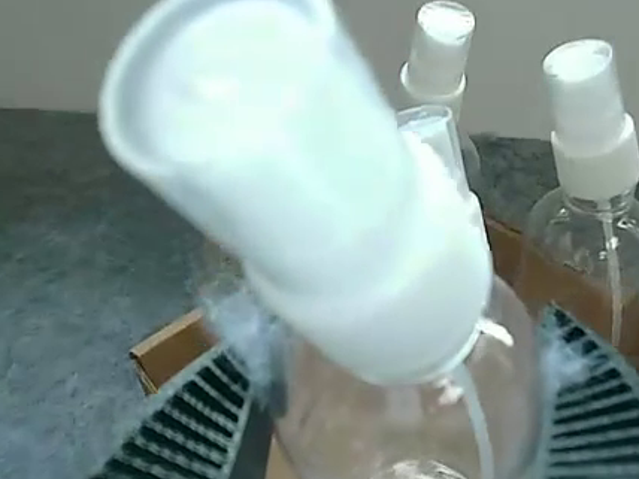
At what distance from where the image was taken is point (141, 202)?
1.299 ft

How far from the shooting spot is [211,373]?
11.0cm

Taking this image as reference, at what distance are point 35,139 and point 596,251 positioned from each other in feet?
1.252

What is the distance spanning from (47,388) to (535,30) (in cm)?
30.1

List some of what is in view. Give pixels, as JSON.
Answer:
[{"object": "spray bottle", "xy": [356, 257]}]

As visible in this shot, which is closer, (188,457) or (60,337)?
(188,457)

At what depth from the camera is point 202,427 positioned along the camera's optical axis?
0.100 meters

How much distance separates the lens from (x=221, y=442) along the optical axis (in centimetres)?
9.8

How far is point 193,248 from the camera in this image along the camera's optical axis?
36.0 centimetres

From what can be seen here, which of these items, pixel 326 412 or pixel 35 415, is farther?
pixel 35 415

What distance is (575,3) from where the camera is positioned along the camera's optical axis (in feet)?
1.136

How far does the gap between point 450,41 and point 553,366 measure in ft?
0.415

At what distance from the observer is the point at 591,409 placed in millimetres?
94

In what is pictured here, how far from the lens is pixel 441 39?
201 mm

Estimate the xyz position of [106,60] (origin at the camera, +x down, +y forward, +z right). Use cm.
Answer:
(-11.8, 44.2, -14.0)

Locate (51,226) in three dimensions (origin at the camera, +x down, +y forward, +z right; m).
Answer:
(-0.008, 0.386, -0.153)

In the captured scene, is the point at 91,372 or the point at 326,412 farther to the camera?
the point at 91,372

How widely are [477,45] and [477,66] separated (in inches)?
0.51
